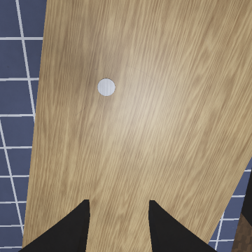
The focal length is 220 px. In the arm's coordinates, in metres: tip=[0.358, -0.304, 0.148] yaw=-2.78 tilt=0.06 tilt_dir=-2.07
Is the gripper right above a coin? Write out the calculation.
Coin: pixel (106, 87)
Where the gripper would land: (114, 114)
Error right in the image: about -0.008 m
Error up in the image: about 0.031 m
Image right, in the arm's axes = (cos(yaw), sin(yaw)) = (cos(-2.78), sin(-2.78)) = (-0.935, -0.354)
Image up, in the arm's axes = (-sin(yaw), cos(yaw)) = (0.354, -0.935)
Move = error right * image right + error up * image up = -0.008 * (-0.935, -0.354) + 0.031 * (0.354, -0.935) = (0.018, -0.026) m
Target = tip + move = (0.358, -0.304) + (0.018, -0.026) = (0.376, -0.330) m
Length of the move = sqrt(0.018^2 + (-0.026)^2) = 0.032 m
Lined up (within 0.02 m)? 0.032 >= 0.02, so no
